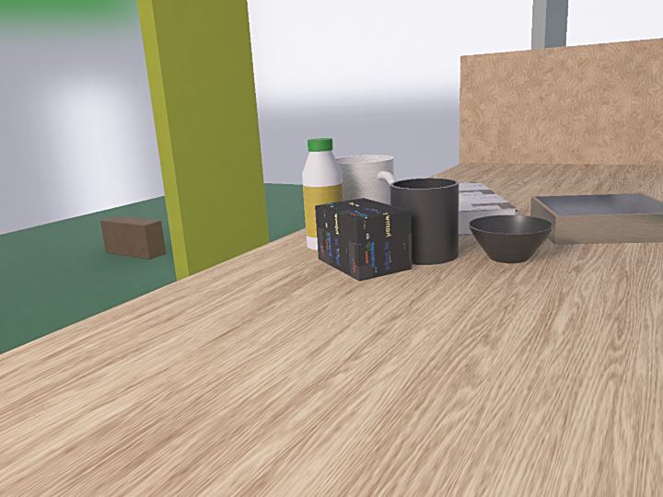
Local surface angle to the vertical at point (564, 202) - 0°
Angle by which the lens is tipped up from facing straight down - 74°
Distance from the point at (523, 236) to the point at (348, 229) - 17.3 centimeters
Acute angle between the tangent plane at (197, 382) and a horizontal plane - 0°
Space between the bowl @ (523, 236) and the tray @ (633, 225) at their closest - 3.4 centimeters
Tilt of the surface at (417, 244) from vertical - 0°
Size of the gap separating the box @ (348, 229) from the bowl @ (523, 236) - 6.7 centimeters
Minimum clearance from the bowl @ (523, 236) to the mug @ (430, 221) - 1.0 centimeters
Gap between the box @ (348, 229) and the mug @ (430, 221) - 0.5 centimeters
